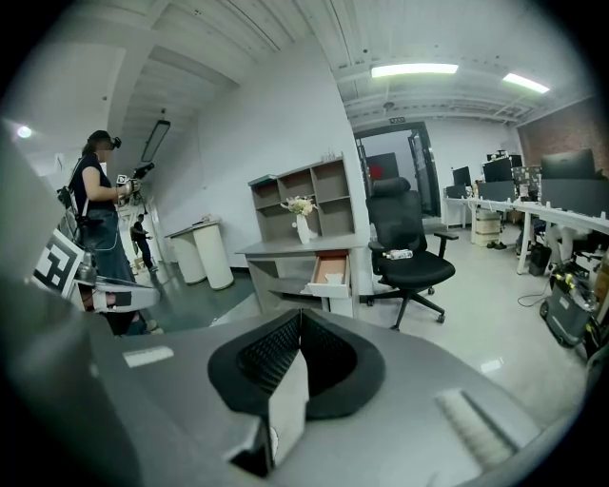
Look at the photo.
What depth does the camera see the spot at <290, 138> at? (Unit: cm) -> 114.3
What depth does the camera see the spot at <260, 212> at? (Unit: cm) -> 139.4
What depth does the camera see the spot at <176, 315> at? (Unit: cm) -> 100.0
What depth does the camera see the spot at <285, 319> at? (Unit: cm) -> 8.9
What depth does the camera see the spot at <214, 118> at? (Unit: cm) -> 143.6
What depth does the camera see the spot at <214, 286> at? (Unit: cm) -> 146.7
